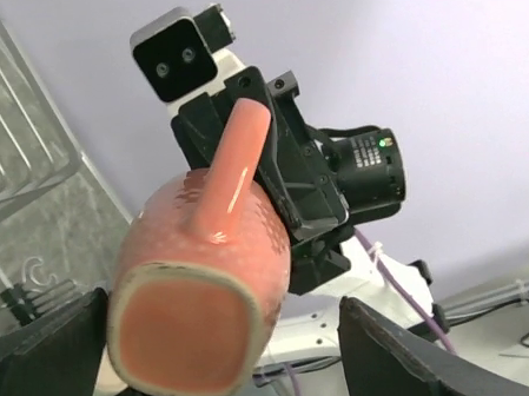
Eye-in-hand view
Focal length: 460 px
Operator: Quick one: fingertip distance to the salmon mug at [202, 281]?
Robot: 0.030m.
